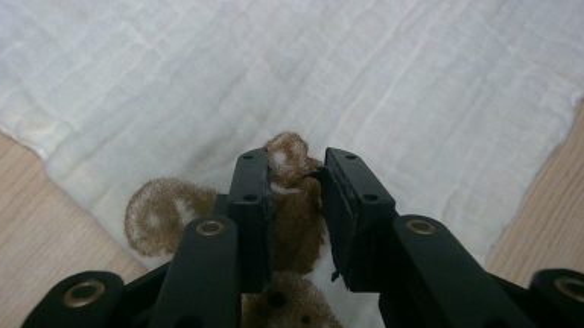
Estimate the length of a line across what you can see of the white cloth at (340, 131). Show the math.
Physical size ≈ 20.6 cm
Opposite edges: (3, 131), (568, 131)
Apparent size = 568 − 3 = 565 px
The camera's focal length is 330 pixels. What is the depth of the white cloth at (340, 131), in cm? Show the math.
Distance = focal length × physical size ÷ apparent size = 330 × 20.6 ÷ 565 = 12.0 cm
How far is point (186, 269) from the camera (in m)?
0.060
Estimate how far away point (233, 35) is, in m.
0.127
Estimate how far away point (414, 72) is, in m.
0.128
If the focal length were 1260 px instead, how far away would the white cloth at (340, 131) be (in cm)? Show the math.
Distance = focal length × physical size ÷ apparent size = 1260 × 20.6 ÷ 565 = 45.9 cm
